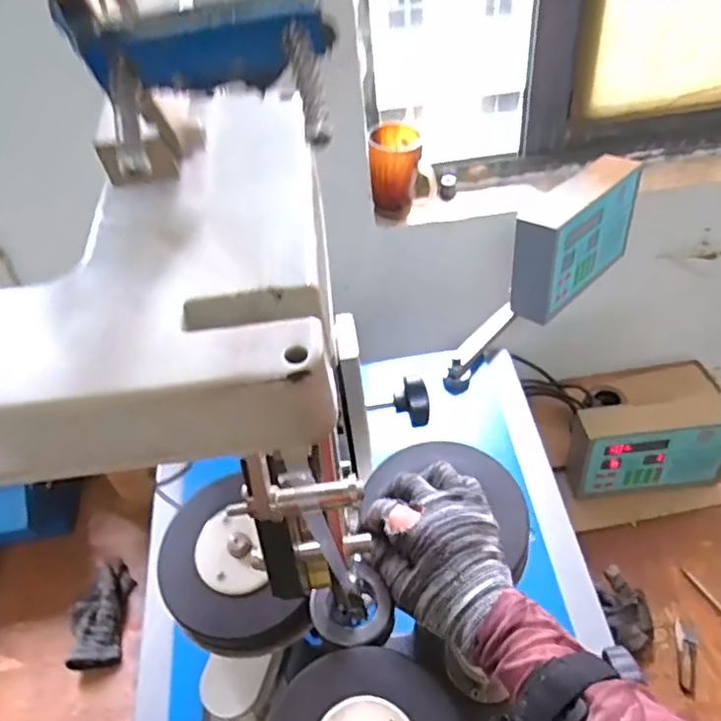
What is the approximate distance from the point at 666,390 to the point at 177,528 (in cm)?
88.7

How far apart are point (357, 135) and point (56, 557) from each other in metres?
0.803

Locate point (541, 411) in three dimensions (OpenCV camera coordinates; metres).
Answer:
(0.321, 0.090, 1.064)

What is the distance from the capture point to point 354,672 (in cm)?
40.6

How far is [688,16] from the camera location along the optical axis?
2.772 ft

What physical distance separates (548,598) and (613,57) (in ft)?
2.486

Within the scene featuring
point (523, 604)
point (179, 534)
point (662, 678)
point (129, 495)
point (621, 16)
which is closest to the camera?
point (523, 604)

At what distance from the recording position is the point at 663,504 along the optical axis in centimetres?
93.3

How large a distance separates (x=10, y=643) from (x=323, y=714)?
0.698 metres

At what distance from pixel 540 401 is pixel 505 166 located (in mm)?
411

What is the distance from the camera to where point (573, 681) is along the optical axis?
0.329 m

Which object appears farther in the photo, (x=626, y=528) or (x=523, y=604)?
(x=626, y=528)

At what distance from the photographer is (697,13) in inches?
33.14

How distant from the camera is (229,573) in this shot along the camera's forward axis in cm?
45.9

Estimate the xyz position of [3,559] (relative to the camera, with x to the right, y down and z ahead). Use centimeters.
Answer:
(-54.8, 30.6, 92.0)

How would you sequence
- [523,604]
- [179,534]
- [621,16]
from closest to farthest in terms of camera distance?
[523,604] → [179,534] → [621,16]

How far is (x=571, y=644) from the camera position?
369 millimetres

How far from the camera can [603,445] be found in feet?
2.844

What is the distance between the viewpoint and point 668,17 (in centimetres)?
84.6

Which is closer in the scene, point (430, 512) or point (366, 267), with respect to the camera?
point (430, 512)

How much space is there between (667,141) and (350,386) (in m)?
0.674

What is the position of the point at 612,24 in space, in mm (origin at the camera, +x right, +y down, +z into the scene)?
(358, -478, 853)
